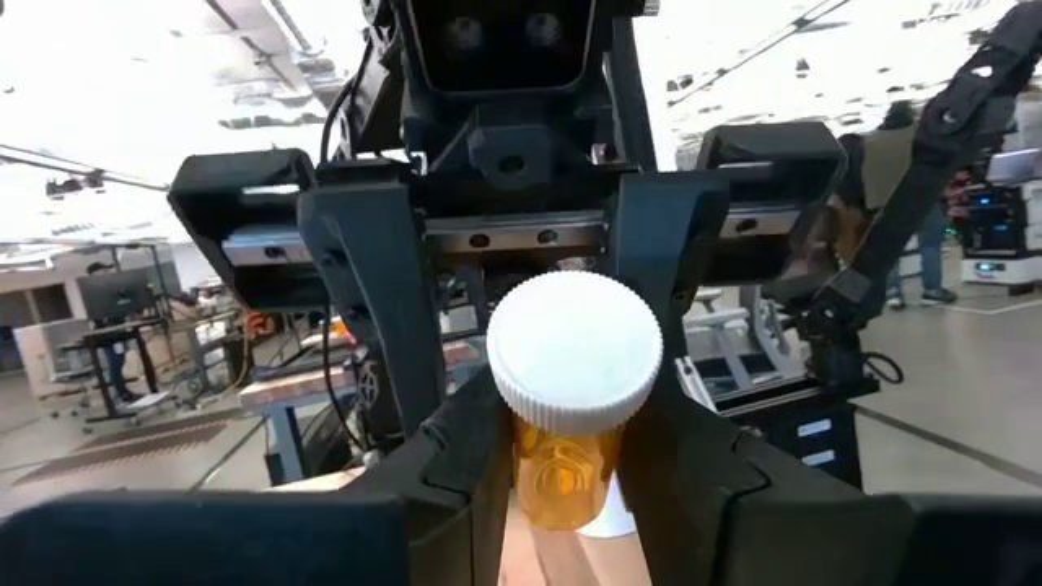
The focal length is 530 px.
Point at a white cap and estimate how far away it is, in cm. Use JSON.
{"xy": [573, 342], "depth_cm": 7.7}
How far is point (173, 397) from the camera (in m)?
4.94
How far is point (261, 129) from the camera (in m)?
4.94
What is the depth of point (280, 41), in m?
4.19
